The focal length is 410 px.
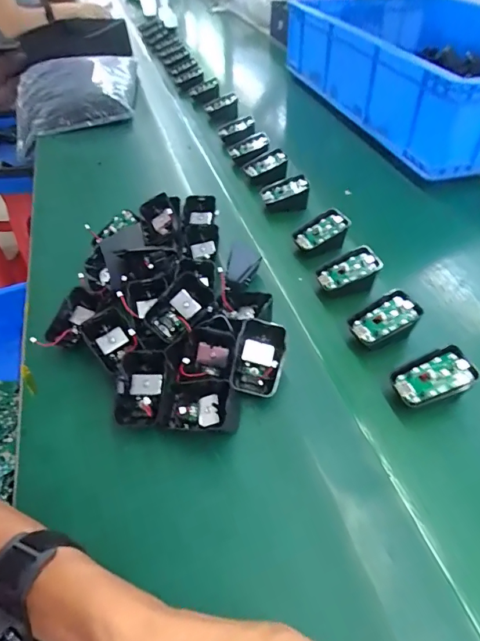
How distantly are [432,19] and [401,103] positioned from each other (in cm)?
59.6

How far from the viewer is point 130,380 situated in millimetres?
390

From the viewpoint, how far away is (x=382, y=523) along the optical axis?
0.311 meters

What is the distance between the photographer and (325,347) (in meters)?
0.469

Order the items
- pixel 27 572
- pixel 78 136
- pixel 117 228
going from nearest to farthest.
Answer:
pixel 27 572, pixel 117 228, pixel 78 136

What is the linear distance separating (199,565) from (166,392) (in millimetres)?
140

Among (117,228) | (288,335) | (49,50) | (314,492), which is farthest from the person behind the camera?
(49,50)

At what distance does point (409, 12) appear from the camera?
1.096 metres

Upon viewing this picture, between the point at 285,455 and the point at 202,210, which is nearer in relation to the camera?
the point at 285,455

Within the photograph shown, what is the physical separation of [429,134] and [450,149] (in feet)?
0.134

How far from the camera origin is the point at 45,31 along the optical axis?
124.4cm

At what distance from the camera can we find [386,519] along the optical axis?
1.027 feet

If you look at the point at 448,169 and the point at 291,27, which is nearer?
the point at 448,169

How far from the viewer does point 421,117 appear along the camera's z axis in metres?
0.628

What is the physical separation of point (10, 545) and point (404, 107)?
858mm

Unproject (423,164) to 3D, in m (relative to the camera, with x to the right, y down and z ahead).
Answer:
(0.290, -0.246, 0.654)

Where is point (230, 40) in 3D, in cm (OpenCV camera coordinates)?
(-3.7, -110.5, 163.8)

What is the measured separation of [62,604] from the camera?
23.0 cm

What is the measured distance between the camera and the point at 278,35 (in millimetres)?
1351

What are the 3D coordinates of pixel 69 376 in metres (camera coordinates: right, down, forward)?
(-0.173, 0.057, 0.419)

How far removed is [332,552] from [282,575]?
41mm

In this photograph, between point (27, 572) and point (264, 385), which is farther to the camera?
point (264, 385)

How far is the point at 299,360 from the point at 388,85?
582mm
